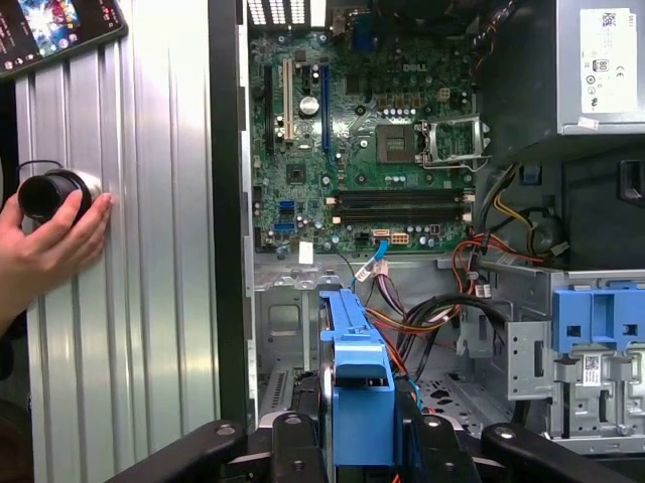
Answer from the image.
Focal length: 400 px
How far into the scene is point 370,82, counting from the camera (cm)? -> Roughly 43.5 centimeters.
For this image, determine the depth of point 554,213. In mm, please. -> Depth: 451 millimeters.
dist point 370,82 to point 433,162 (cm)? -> Straight line: 11.2 centimeters.
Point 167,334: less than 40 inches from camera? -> Yes
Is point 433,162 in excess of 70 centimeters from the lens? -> No
